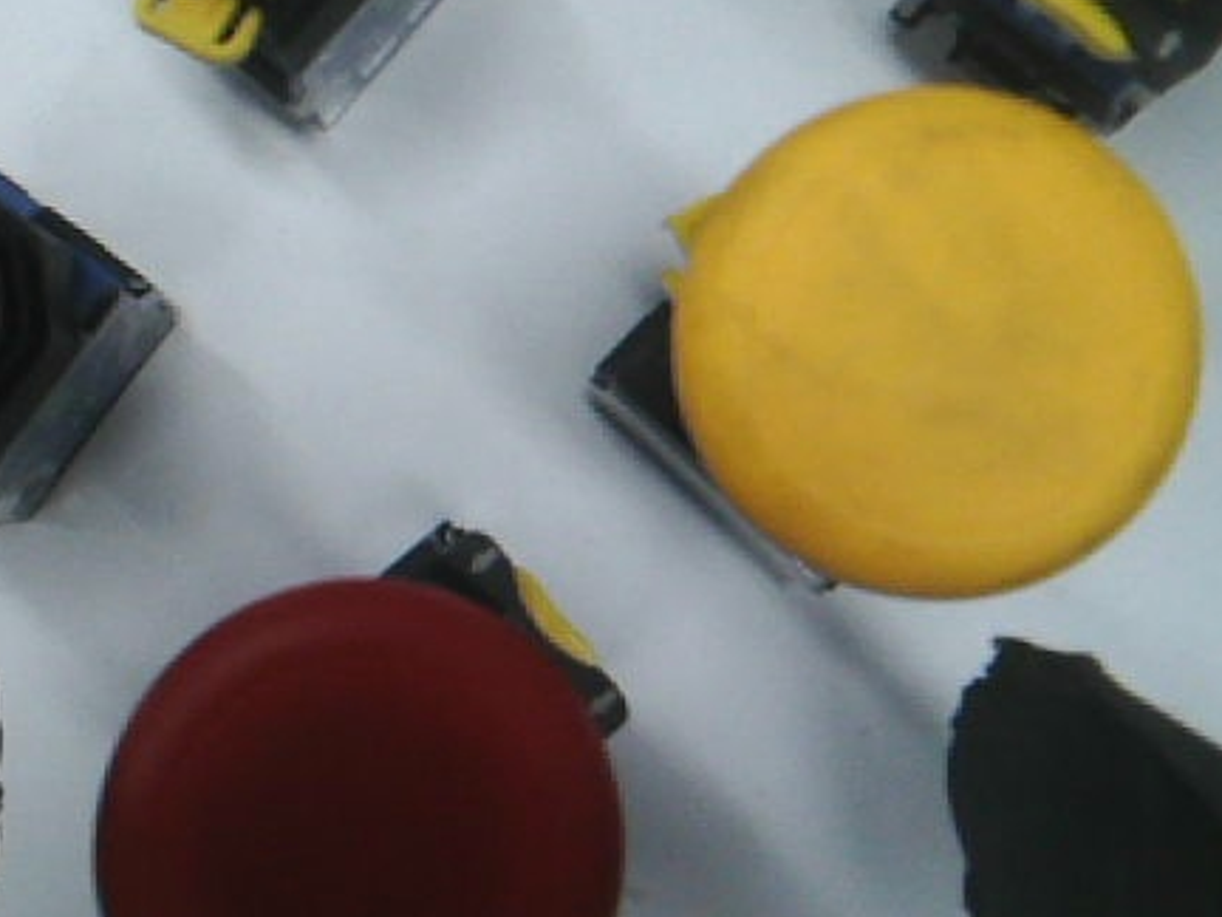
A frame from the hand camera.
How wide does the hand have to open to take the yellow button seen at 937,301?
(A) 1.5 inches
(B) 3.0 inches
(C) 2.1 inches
(A) 1.5 inches
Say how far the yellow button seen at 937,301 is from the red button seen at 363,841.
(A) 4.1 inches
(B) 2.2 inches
(B) 2.2 inches
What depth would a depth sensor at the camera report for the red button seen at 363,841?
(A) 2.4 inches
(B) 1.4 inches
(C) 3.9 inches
(C) 3.9 inches
